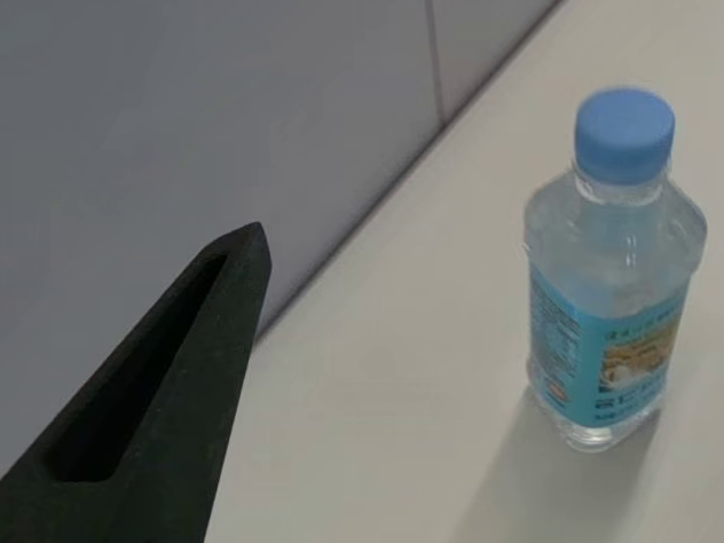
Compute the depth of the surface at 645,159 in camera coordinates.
21.7 centimetres
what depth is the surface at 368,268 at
44.7 centimetres
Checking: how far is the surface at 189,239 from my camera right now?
36.1 centimetres
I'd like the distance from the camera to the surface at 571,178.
25.6 centimetres
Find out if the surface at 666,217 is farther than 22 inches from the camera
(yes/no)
no
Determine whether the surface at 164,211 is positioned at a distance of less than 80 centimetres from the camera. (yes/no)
yes
